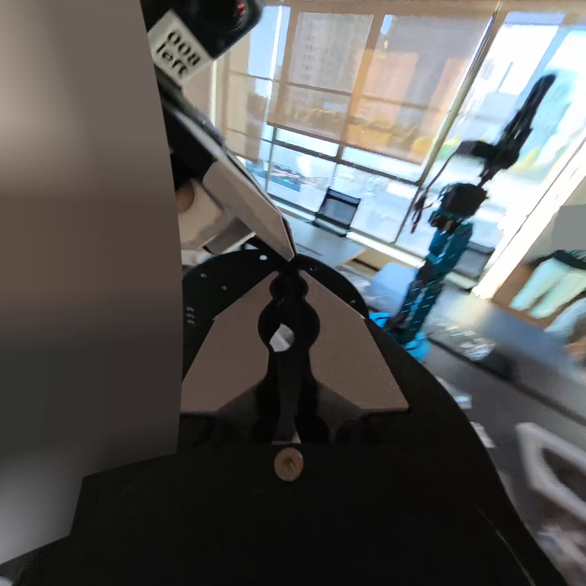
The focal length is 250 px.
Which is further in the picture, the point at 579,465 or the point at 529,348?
the point at 529,348

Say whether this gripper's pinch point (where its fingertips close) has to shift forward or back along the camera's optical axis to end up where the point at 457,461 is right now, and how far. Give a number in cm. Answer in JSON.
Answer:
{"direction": "back", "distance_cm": 9.9}

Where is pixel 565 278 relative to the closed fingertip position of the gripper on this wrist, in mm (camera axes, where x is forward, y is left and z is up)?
(2066, -2464, 120)

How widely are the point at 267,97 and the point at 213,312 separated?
4677 millimetres

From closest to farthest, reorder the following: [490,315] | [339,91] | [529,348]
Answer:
[529,348] → [490,315] → [339,91]

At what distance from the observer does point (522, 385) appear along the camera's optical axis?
20.96 inches

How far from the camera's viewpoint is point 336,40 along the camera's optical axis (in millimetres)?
3043

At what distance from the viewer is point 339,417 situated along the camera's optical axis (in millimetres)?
67

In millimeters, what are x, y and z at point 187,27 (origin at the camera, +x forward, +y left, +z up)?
(150, 64, 162)

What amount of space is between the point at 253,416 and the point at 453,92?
3.801m

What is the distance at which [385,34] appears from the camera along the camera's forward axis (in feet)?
9.088

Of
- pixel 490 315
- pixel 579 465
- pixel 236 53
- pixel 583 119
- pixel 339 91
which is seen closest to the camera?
pixel 579 465

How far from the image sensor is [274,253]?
0.488ft

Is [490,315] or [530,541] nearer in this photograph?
[530,541]

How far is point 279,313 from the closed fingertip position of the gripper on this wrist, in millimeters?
29

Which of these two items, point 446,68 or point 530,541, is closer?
point 530,541

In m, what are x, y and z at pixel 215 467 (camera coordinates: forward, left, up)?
(0.050, 0.016, -0.035)

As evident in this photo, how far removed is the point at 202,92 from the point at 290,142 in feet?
5.931

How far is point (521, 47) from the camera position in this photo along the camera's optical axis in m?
2.298

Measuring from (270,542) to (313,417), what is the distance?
189 millimetres

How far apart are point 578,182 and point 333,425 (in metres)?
3.146

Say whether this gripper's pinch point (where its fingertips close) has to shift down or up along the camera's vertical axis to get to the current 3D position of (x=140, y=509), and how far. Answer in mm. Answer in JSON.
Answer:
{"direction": "down", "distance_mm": 52}

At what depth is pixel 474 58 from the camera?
2467 millimetres

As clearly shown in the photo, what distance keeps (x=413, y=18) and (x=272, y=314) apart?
404.4 cm

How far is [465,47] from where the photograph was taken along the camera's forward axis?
247.4 cm

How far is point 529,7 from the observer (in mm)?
2092

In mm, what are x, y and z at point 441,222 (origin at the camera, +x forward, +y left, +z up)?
(344, -208, 99)
